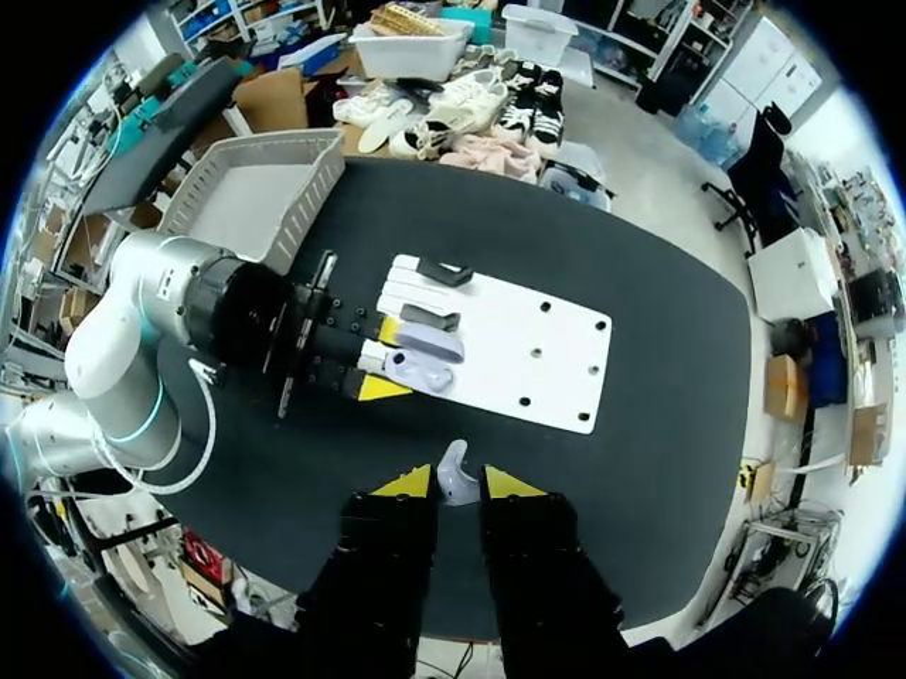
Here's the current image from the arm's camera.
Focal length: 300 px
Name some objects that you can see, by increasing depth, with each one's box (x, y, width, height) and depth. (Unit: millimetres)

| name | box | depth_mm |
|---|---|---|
| black plastic part | [416, 259, 58, 28] | 341 |
| white board with holes | [378, 255, 235, 179] | 352 |
| grey plastic basket | [159, 129, 186, 145] | 389 |
| white sneaker | [389, 109, 85, 51] | 628 |
| black sneaker | [525, 99, 40, 61] | 658 |
| black sneaker | [491, 91, 47, 52] | 659 |

